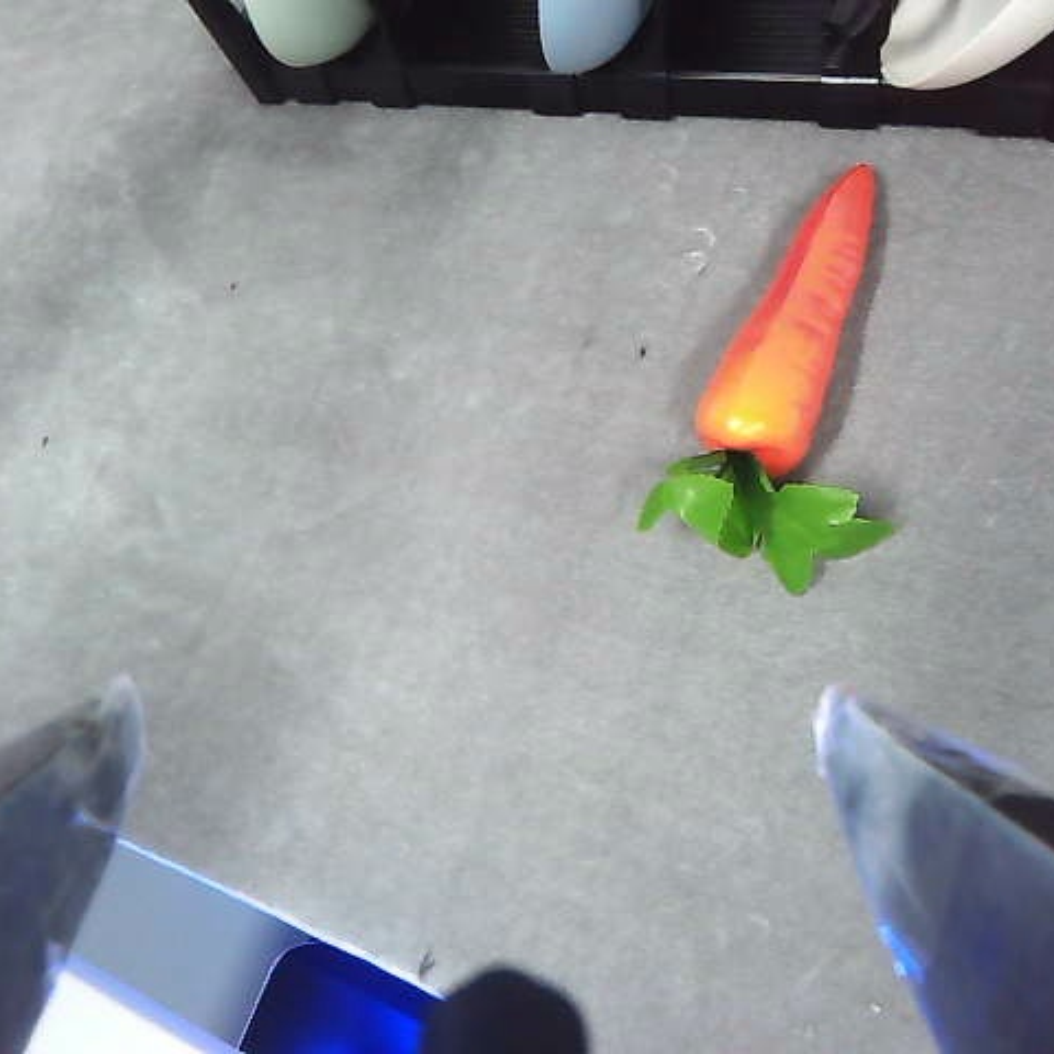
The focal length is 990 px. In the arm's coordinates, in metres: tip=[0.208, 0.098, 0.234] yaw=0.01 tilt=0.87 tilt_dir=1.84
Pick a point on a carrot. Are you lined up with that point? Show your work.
Carrot: pixel (760, 405)
Spot straight below the gripper: (675, 896)
Gap right in the image ≈ 0.046 m
Gap up in the image ≈ 0.154 m
Image right, in the arm's axes = (cos(yaw), sin(yaw)) = (cos(0.01), sin(0.01)) = (1.000, 0.010)
Image up, in the arm's axes = (-sin(yaw), cos(yaw)) = (-0.010, 1.000)
Move = gap right × image right + gap up × image up = 0.046 × (1.000, 0.010) + 0.154 × (-0.010, 1.000) = (0.044, 0.154) m
Target = tip + move = (0.208, 0.098) + (0.044, 0.154) = (0.252, 0.252) m
Distance to move = √(0.044² + 0.154²) = 0.160 m
Lined up (within 0.02 m)? 0.160 ≥ 0.02, so no
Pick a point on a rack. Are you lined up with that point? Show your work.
Rack: pixel (701, 55)
Spot straight below the gripper: (675, 896)
Gap right in the image ≈ 0.039 m
Gap up in the image ≈ 0.342 m
Image right, in the arm's axes = (cos(yaw), sin(yaw)) = (cos(0.01), sin(0.01)) = (1.000, 0.010)
Image up, in the arm's axes = (-sin(yaw), cos(yaw)) = (-0.010, 1.000)
Move = gap right × image right + gap up × image up = 0.039 × (1.000, 0.010) + 0.342 × (-0.010, 1.000) = (0.036, 0.342) m
Target = tip + move = (0.208, 0.098) + (0.036, 0.342) = (0.244, 0.440) m
Distance to move = √(0.036² + 0.342²) = 0.344 m
Lined up (within 0.02 m)? 0.344 ≥ 0.02, so no
